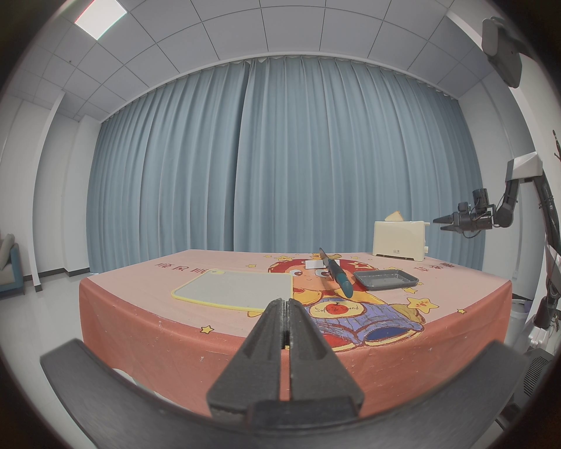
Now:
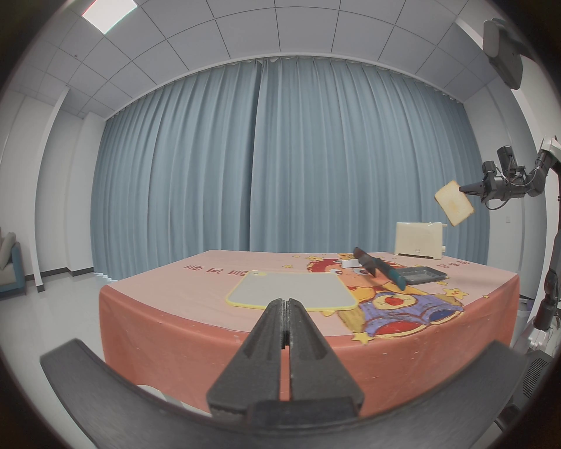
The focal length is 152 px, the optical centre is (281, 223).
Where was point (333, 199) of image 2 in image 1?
[317, 198]
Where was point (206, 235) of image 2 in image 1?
[193, 234]
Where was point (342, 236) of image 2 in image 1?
[327, 236]
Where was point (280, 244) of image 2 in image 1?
[264, 244]
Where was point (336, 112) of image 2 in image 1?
[322, 110]
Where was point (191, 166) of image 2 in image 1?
[180, 167]
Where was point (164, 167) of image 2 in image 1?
[155, 168]
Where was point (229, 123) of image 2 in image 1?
[216, 124]
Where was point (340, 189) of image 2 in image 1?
[324, 188]
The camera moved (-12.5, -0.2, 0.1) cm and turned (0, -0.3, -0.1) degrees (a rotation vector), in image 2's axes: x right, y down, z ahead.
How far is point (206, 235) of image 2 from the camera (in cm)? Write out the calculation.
In image 1: (193, 234)
Lens distortion: too large to triangulate
Depth by eye ≈ 124.6 cm
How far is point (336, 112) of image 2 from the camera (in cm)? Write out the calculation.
In image 1: (322, 110)
Lens distortion: too large to triangulate
Depth by eye ≈ 114.2 cm
